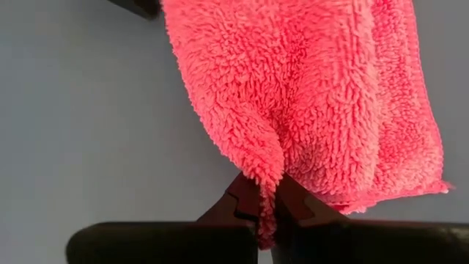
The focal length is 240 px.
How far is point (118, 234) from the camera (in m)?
0.034
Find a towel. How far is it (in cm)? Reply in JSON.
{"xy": [315, 95], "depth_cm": 9.8}
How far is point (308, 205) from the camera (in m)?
0.066
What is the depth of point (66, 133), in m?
0.160
